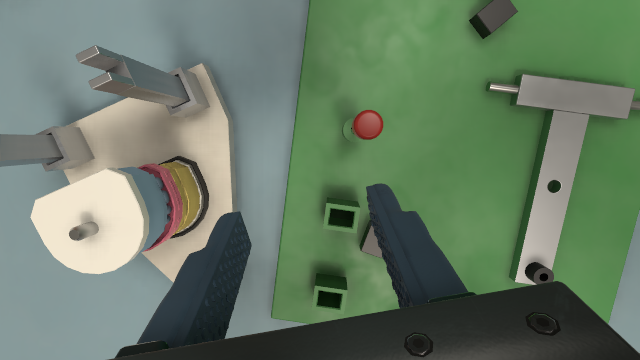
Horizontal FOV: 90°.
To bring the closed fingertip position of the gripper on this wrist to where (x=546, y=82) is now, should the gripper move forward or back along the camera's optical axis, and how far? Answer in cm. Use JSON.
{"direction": "forward", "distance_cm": 9.9}

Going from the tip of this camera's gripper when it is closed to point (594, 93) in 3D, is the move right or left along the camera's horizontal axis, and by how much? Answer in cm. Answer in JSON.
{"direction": "right", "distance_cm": 22.1}

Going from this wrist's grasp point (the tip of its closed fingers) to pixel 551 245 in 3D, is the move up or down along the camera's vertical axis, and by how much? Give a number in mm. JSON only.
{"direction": "down", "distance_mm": 37}

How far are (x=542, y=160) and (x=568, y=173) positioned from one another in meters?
0.02

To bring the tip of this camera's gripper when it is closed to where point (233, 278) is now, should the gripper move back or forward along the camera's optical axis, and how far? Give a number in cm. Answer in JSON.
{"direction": "back", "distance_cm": 2.8}

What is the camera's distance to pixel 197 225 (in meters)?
0.27

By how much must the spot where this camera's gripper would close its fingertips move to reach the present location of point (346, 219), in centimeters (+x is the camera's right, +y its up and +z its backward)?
(2.9, -1.7, -12.9)

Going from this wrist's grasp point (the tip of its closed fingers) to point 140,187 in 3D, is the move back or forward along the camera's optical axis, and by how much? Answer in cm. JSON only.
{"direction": "forward", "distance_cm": 4.2}

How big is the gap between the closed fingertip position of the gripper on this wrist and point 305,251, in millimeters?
143

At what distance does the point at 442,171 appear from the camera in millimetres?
272

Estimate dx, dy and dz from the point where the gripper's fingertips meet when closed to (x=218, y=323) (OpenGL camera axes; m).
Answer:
(-0.026, -0.029, 0.049)

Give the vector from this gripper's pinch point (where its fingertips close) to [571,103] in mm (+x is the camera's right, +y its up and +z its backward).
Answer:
(204, 78, -100)

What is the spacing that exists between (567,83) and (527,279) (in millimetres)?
162

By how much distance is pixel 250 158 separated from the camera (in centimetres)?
28.6

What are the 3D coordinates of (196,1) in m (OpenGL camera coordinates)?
(-0.104, 0.151, -0.270)

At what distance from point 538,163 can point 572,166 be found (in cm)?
2.5

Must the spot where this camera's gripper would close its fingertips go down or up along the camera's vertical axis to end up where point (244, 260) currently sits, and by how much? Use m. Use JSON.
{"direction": "down", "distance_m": 0.018}

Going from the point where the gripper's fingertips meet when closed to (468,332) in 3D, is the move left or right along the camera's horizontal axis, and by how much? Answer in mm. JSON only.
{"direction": "right", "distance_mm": 31}

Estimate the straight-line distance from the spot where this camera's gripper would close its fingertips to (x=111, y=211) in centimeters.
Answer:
11.9

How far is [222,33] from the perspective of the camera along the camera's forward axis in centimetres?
27.3
